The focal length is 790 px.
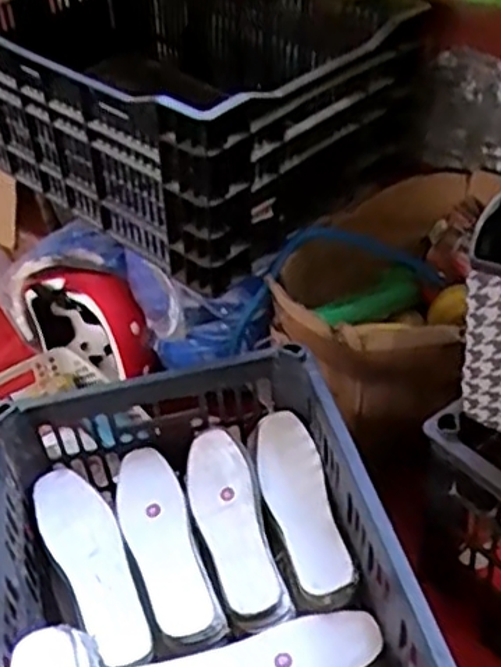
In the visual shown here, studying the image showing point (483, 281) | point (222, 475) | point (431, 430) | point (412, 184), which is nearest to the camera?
point (483, 281)

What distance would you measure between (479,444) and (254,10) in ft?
2.512

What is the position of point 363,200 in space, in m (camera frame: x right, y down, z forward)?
(0.152, -0.178, 1.071)

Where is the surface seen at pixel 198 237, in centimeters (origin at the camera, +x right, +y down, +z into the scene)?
(-5.7, -10.5, 87.3)

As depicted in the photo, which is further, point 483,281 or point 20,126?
point 20,126

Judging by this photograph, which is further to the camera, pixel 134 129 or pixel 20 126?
pixel 20 126

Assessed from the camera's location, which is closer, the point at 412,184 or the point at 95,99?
the point at 95,99

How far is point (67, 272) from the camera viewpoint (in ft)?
3.848

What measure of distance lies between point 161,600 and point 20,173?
64.4 centimetres

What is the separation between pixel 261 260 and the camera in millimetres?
950

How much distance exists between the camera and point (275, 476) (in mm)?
835

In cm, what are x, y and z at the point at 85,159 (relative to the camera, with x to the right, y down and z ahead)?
(-20.1, -21.1, 97.0)

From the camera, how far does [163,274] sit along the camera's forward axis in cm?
100.6

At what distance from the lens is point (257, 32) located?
4.108 feet

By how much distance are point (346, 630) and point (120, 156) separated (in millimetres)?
581

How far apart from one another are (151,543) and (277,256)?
14.89 inches

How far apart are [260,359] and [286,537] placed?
0.627ft

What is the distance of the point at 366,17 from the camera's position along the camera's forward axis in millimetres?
1057

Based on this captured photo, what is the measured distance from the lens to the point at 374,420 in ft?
2.993

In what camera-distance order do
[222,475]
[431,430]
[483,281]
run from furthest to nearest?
[222,475] > [431,430] > [483,281]

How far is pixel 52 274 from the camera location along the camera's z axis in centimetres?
116.1

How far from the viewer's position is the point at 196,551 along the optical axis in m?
0.780

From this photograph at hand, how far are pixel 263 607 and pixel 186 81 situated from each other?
37.75 inches
